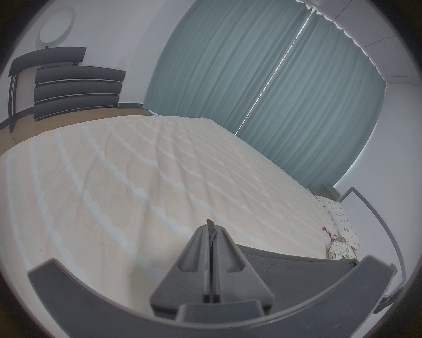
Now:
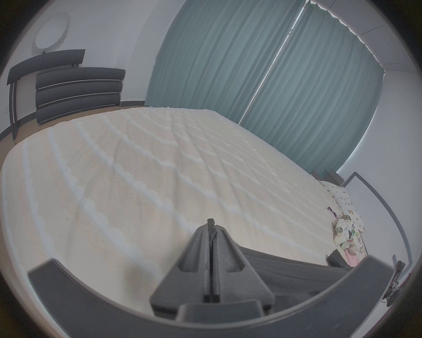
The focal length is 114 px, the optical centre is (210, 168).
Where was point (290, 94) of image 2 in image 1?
[290, 105]
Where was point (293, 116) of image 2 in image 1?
[292, 128]
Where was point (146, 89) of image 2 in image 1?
[144, 92]
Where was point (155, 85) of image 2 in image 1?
[155, 88]
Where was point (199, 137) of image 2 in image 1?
[187, 153]
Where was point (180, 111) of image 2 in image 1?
[173, 120]
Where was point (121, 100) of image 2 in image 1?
[119, 101]
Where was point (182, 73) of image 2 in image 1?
[182, 79]
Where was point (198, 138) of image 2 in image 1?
[185, 154]
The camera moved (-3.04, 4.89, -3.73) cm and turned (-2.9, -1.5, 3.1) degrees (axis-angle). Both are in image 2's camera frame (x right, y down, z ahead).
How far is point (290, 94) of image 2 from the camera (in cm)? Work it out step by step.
Match in image 1: (290, 105)
Lens distortion: too large to triangulate
Estimated depth ≈ 106.4 cm
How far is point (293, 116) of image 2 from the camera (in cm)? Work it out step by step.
Match in image 1: (292, 128)
Lens distortion: too large to triangulate
Estimated depth ≈ 117.0 cm
